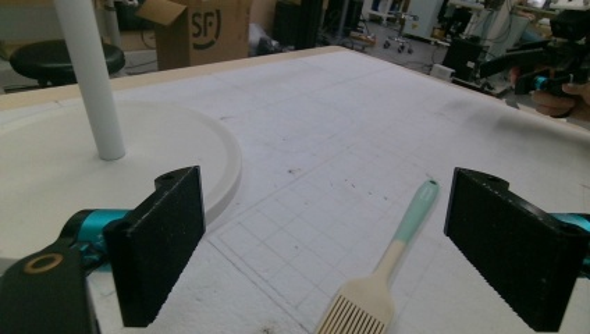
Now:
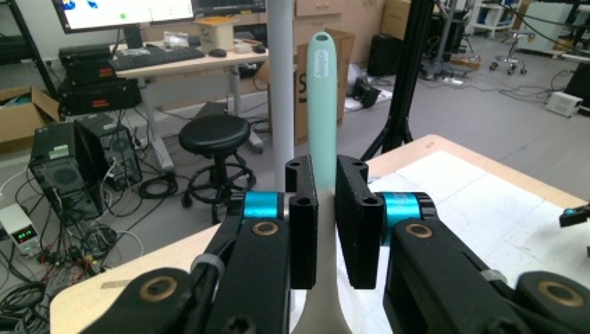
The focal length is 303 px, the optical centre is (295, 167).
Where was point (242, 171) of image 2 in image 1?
hidden
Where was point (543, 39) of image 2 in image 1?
[423, 27]
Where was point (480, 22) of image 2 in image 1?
[374, 9]
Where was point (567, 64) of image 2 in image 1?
[441, 49]
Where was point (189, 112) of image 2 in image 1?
hidden
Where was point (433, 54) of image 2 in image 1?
[334, 29]
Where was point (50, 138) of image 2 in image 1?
out of view
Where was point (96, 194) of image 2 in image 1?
out of view
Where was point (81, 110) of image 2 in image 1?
out of view
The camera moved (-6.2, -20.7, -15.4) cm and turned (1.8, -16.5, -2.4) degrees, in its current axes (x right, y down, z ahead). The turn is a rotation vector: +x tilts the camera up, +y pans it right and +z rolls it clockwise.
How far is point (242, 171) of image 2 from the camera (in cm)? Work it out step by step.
Same point in image 1: hidden, so can't triangulate
Depth by eye ≈ 169.3 cm
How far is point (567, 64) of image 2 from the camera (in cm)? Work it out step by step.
Same point in image 1: (441, 49)
Lens distortion: small
Corrected for the turn = (441, 49) rotated by (-1.8, 16.5, 2.4) degrees = (573, 45)
Disparity in y = 45 - 64 = -19 px
Pixels from centre = 45 - 167 = -122 px
Depth = (focal length × move down - pixels from centre × move ahead) / disparity = (303 × (-20.7) - (-122) × (-15.4)) / (-19) = (-6272.1 - 1878.8) / (-19) = -8150.9 / (-19) = 429.0 cm
